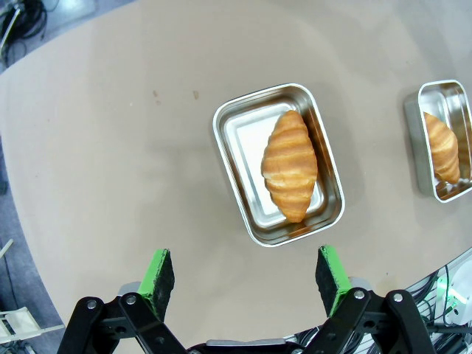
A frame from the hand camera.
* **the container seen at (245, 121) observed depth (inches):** 14.0
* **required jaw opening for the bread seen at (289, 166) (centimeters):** 6.8
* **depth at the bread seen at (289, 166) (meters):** 0.322
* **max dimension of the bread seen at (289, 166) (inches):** 4.9
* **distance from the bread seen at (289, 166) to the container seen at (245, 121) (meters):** 0.089
